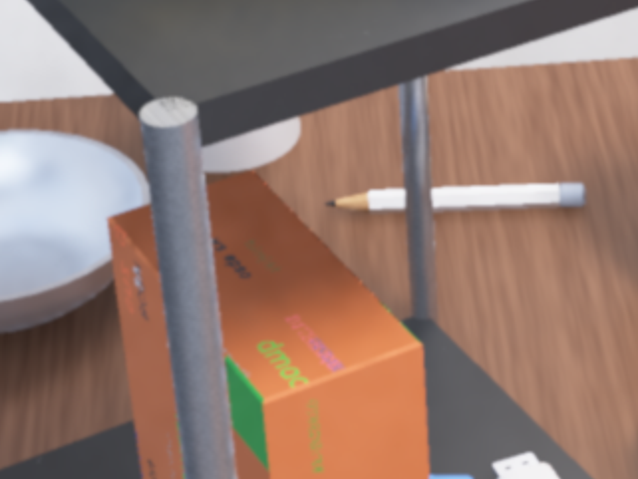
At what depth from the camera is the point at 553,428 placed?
0.809 meters

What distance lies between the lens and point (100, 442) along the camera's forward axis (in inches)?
31.72

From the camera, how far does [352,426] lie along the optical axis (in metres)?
0.522

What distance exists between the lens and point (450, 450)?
2.586ft

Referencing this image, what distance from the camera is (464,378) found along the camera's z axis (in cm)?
82.0

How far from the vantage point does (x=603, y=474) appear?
0.786 m

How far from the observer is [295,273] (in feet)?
1.789

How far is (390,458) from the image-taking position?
53.2 centimetres

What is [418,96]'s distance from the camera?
0.799 m
